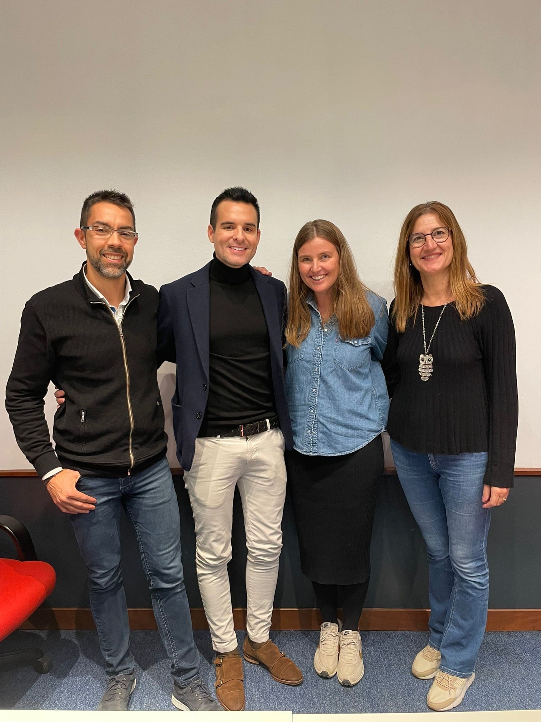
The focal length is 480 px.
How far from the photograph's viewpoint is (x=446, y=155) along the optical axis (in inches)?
85.4

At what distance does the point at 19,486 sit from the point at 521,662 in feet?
8.03

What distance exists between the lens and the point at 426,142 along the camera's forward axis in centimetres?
216

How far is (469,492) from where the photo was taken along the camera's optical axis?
1.79m

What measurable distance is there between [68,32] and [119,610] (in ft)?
8.08

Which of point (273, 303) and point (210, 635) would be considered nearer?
point (273, 303)

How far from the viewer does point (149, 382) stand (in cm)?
179

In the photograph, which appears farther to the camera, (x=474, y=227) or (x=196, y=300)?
(x=474, y=227)

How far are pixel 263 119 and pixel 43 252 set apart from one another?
118 cm

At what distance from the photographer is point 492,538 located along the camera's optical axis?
7.55ft

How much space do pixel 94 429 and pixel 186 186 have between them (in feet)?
3.86

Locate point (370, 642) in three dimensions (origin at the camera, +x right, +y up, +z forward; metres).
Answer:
(0.48, -1.33, 2.26)

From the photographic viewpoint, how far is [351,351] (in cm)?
190

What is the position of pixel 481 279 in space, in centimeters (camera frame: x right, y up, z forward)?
(98, 38, 221)

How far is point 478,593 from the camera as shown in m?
1.83

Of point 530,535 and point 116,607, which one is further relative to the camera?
point 530,535

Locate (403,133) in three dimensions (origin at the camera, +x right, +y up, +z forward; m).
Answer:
(0.60, 1.03, 2.16)

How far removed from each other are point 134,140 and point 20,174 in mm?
546

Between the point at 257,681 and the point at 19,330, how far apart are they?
73.3 inches

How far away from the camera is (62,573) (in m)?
2.37

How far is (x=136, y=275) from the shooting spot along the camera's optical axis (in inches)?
88.0
